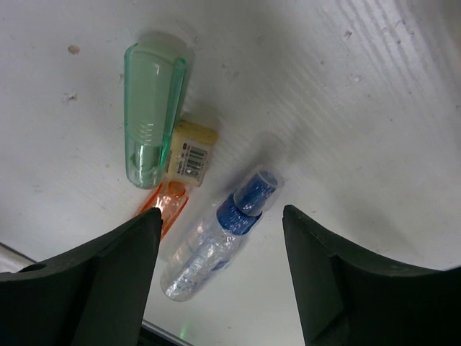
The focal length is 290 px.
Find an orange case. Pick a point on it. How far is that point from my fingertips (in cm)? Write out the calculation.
Where the fingertips would meet: at (221, 211), depth ~ 14.9 cm
Orange case: at (166, 205), depth ~ 18.0 cm
Ahead = object depth - fingertip depth = 18.0 - 14.9 = 3.1 cm
Right of the fingertips ~ -3.6 cm
Down from the fingertips ~ 0.0 cm
Total distance = sqrt(ahead**2 + right**2 + down**2) = sqrt(3.1**2 + (-3.6)**2 + 0.0**2) = 4.8 cm
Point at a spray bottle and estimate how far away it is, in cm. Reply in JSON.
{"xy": [216, 245], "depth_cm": 17.4}
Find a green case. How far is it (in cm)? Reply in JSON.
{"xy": [155, 115], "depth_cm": 13.8}
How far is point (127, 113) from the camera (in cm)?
14.2
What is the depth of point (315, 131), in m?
0.148
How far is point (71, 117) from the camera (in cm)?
16.0
